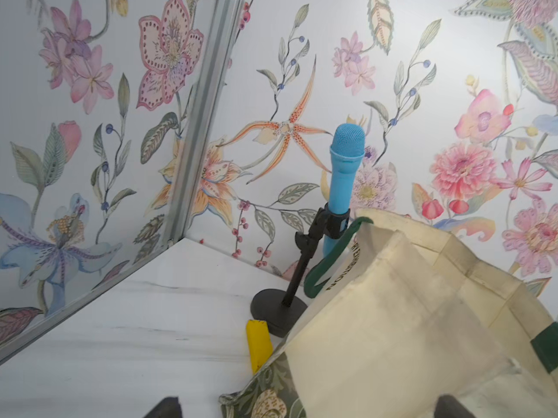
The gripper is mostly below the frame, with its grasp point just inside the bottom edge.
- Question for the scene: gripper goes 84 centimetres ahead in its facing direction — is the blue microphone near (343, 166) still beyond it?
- No
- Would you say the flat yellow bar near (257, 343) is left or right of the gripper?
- Left
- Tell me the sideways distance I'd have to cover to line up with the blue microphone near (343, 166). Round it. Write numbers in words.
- Five centimetres to the right
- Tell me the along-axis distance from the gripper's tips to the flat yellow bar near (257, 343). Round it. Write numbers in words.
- Twenty-four centimetres
